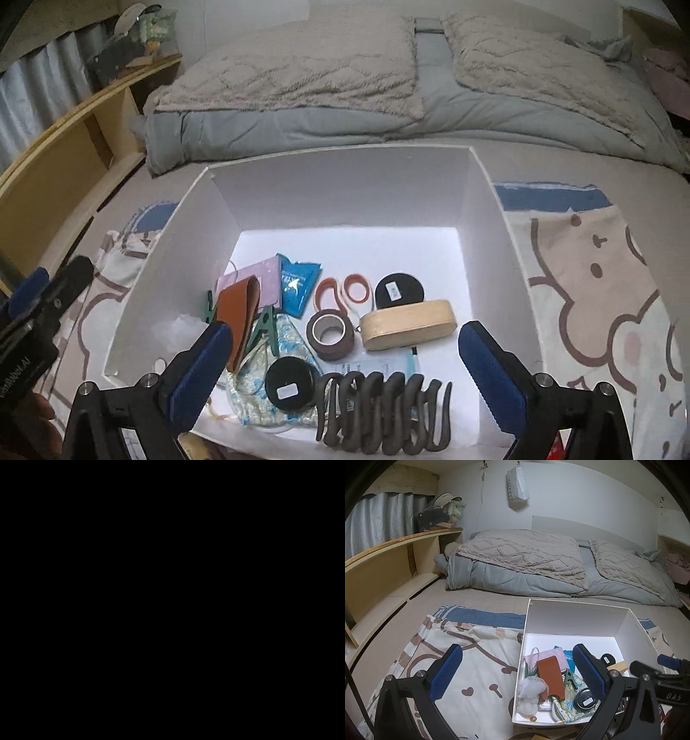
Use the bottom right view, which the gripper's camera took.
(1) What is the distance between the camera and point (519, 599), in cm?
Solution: 58.5 centimetres
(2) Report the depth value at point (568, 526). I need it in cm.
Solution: 80.5 centimetres
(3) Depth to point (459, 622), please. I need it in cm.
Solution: 37.8 centimetres
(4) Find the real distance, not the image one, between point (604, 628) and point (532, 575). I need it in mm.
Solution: 400 millimetres
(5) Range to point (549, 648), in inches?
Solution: 13.0 inches
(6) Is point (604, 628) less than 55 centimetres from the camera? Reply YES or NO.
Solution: YES
